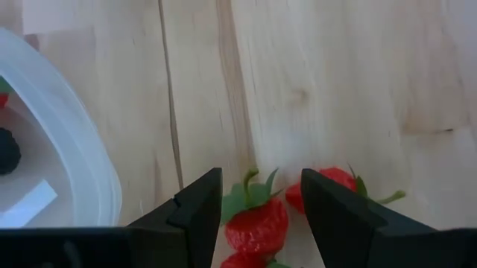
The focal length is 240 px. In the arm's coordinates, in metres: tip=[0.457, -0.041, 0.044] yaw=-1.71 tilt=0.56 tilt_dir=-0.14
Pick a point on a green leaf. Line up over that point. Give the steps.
Green leaf: at (269, 183)
Spot straight below the gripper: (258, 180)
Gap right in the picture ≈ 0.006 m
Gap up in the picture ≈ -0.001 m
Picture right, in the arm's axes = (cos(yaw), sin(yaw)) = (cos(-1.71), sin(-1.71)) = (-0.139, -0.990)
Picture up, in the arm's axes = (-sin(yaw), cos(yaw)) = (0.990, -0.139)
Move = gap right × picture right + gap up × picture up = 0.006 × (-0.139, -0.990) + (-0.001) × (0.990, -0.139) = (-0.002, -0.006) m
New position = tip + move = (0.457, -0.041) + (-0.002, -0.006) = (0.455, -0.047) m
Distance to move = √((-0.002)² + (-0.006)²) = 0.006 m
Already lined up (within 0.02 m)? 0.006 < 0.02, so yes
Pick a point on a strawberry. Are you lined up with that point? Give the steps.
Strawberry: at (254, 211)
Spot straight below the gripper: (258, 180)
Gap right in the picture ≈ -0.004 m
Gap up in the picture ≈ -0.016 m
Picture right, in the arm's axes = (cos(yaw), sin(yaw)) = (cos(-1.71), sin(-1.71)) = (-0.139, -0.990)
Picture up, in the arm's axes = (-sin(yaw), cos(yaw)) = (0.990, -0.139)
Move = gap right × picture right + gap up × picture up = -0.004 × (-0.139, -0.990) + (-0.016) × (0.990, -0.139) = (-0.015, 0.006) m
New position = tip + move = (0.457, -0.041) + (-0.015, 0.006) = (0.442, -0.035) m
Distance to move = √((-0.015)² + 0.006²) = 0.016 m
Lined up (within 0.02 m)? 0.016 < 0.02, so yes
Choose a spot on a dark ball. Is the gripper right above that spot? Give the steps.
Dark ball: at (10, 155)
Spot straight below the gripper: (258, 180)
Gap right in the picture ≈ -0.128 m
Gap up in the picture ≈ 0.012 m
Picture right, in the arm's axes = (cos(yaw), sin(yaw)) = (cos(-1.71), sin(-1.71)) = (-0.139, -0.990)
Picture up, in the arm's axes = (-sin(yaw), cos(yaw)) = (0.990, -0.139)
Move = gap right × picture right + gap up × picture up = -0.128 × (-0.139, -0.990) + 0.012 × (0.990, -0.139) = (0.030, 0.125) m
New position = tip + move = (0.457, -0.041) + (0.030, 0.125) = (0.487, 0.084) m
Distance to move = √(0.030² + 0.125²) = 0.129 m
Lined up (within 0.02 m)? 0.129 ≥ 0.02, so no
